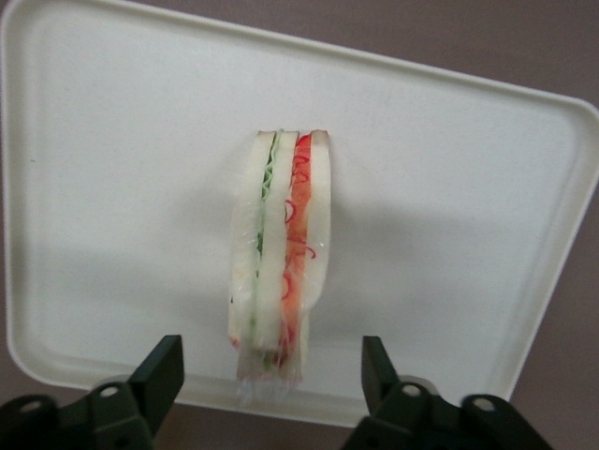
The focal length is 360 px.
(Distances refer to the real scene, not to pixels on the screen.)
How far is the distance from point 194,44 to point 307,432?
0.300 metres

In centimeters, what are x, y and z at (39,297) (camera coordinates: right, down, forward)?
(-19.1, 4.9, 26.3)

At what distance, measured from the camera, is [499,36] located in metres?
0.224

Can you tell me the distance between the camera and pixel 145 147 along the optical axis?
23.7 cm

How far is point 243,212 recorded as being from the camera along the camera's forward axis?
0.628ft

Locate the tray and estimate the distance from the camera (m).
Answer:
[112, 187], 0.244 m

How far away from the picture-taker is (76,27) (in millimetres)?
217

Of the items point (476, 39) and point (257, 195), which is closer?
point (257, 195)

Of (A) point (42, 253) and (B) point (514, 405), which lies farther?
(B) point (514, 405)

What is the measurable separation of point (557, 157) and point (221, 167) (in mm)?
226

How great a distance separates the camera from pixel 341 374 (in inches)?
11.22

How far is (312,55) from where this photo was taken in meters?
0.224

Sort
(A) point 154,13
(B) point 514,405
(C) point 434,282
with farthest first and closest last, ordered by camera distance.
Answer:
(B) point 514,405 → (C) point 434,282 → (A) point 154,13

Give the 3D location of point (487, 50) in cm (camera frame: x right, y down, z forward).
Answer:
(11.6, -11.2, 22.5)

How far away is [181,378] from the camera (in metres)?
0.151

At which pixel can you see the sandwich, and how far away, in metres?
(281, 254), 0.180 metres

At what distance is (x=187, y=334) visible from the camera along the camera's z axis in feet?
0.897

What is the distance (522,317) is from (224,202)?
238 millimetres

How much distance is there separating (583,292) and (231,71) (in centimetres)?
29.7
